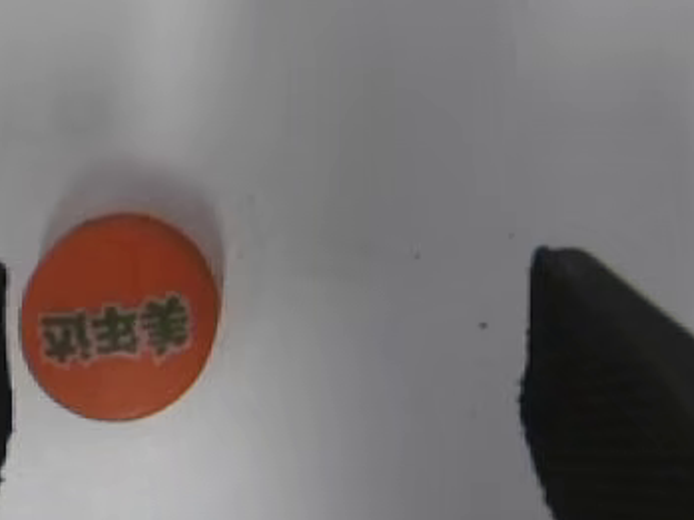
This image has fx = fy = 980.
1. Follow the gripper's pointing line: does it get within 1 cm of the cap near (120, 315)?
A: Yes
B: No
B
2. how far forward along the approach axis is the cap near (120, 315) relative to the finger tips
A: 1.4 cm
B: 3.0 cm
A
